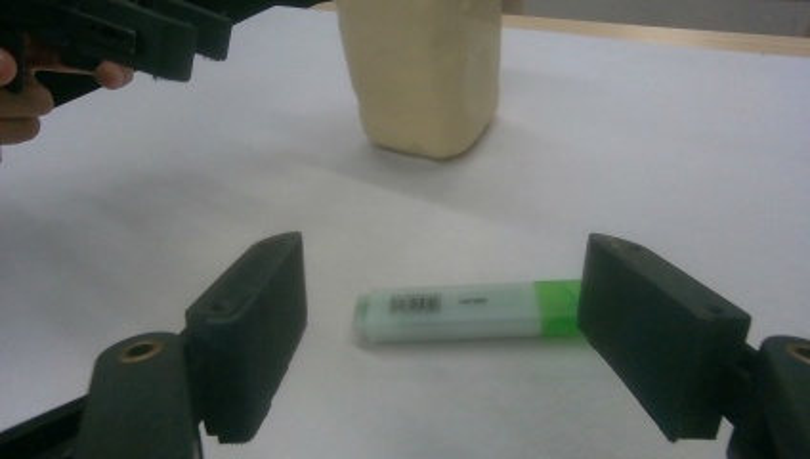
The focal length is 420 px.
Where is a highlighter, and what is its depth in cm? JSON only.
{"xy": [522, 310], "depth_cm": 17.4}
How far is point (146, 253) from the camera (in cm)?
25.9
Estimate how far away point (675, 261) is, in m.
0.203
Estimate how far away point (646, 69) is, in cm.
33.9
